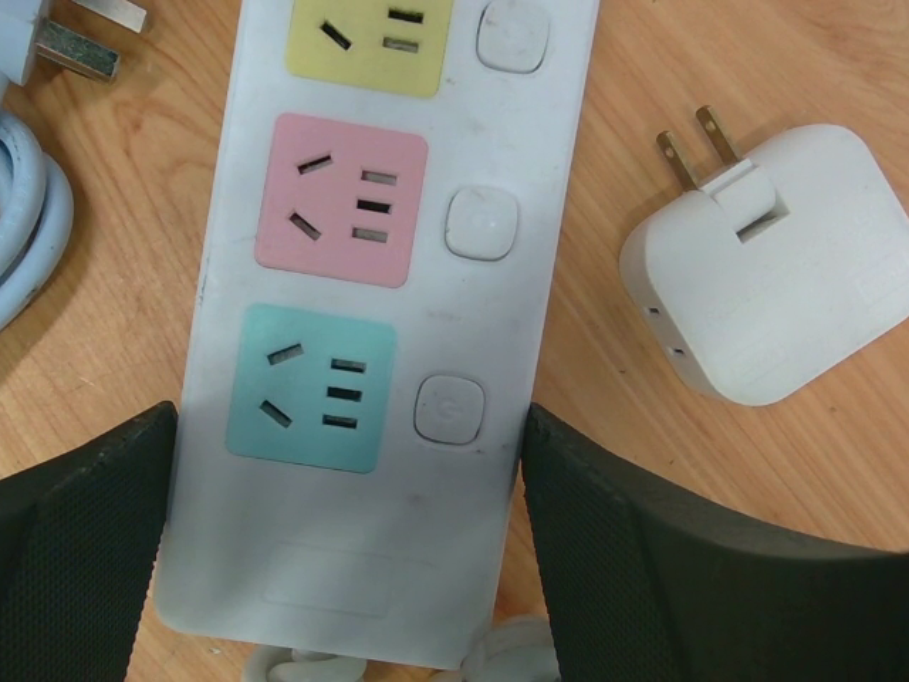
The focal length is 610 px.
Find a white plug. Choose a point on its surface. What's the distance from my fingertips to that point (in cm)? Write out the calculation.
Where the fingertips would meet: at (347, 417), depth ≈ 14.9 cm
White plug: at (777, 266), depth ≈ 15.2 cm
Forward = object depth − fingertip depth = 15.2 − 14.9 = 0.3 cm
Right of the fingertips ≈ 10.7 cm
Down from the fingertips ≈ -3.7 cm
Total distance = √(forward² + right² + down²) = √(0.3² + 10.7² + (-3.7)²) = 11.3 cm
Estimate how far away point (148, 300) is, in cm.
16.3
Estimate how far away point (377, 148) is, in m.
0.13
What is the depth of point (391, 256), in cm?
13.4
